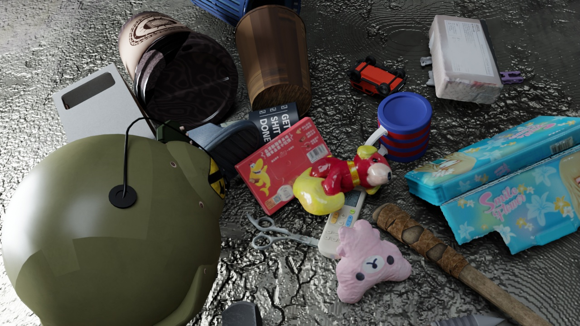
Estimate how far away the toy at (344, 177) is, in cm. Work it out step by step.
Edges: (298, 200), (385, 159)
True size ≈ 13.6 cm
Size in pixels = √((385 − 298)² + (200 − 159)²) = 96 px
Focal length ≈ 420 px
Depth = focal length × true size ÷ size in pixels = 420 × 13.6 ÷ 96 = 59.5 cm
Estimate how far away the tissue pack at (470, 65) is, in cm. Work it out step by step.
Edges: (465, 18), (465, 101)
True size ≈ 13.9 cm
Size in pixels = 101 − 18 = 83 px
Depth = focal length × true size ÷ size in pixels = 420 × 13.9 ÷ 83 = 70.3 cm
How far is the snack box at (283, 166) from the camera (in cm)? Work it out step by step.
Edges: (250, 191), (323, 140)
True size ≈ 13.2 cm
Size in pixels = √((323 − 250)² + (191 − 140)²) = 89 px
Depth = focal length × true size ÷ size in pixels = 420 × 13.2 ÷ 89 = 62.3 cm
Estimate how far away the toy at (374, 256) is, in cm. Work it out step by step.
Edges: (358, 220), (357, 302)
True size ≈ 10.2 cm
Size in pixels = √((358 − 357)² + (302 − 220)²) = 82 px
Depth = focal length × true size ÷ size in pixels = 420 × 10.2 ÷ 82 = 52.2 cm
